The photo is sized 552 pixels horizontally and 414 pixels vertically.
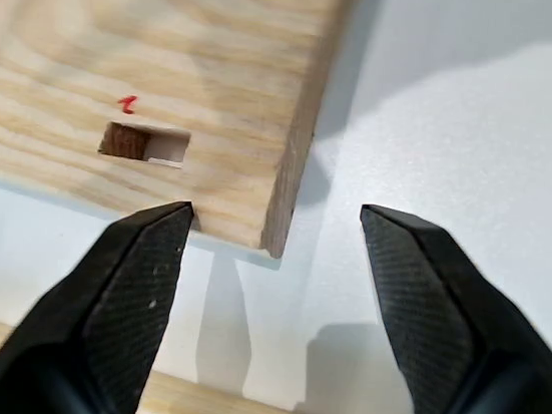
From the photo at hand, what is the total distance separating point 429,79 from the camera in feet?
0.425

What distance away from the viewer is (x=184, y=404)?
11.6 centimetres

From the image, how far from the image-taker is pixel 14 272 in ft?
0.489

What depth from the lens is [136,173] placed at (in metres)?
0.112

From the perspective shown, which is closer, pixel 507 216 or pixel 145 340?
pixel 145 340

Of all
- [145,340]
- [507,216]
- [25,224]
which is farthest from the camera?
[25,224]

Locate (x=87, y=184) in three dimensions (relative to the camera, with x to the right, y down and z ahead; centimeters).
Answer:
(-7.1, -0.8, 11.5)

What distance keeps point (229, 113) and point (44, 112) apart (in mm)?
81

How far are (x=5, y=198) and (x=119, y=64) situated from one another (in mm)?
102

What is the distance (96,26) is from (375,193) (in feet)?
0.446

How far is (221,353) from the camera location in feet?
0.423

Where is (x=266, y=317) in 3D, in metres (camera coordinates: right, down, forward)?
(-0.004, 0.046, 0.127)

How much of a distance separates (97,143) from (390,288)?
115 mm

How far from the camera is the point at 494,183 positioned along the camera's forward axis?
0.384 ft

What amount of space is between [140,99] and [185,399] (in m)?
0.117

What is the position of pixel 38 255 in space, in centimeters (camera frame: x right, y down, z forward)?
(-11.3, 2.3, 14.6)

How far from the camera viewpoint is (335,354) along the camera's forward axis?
11.9cm

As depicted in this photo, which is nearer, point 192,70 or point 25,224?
point 192,70

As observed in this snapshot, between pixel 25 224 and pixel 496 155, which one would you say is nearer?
pixel 496 155

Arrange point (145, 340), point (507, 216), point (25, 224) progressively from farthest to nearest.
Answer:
point (25, 224) > point (507, 216) > point (145, 340)

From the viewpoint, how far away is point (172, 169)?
4.30 inches

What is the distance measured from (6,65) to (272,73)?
12.3cm

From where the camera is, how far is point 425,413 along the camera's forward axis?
6.5 centimetres
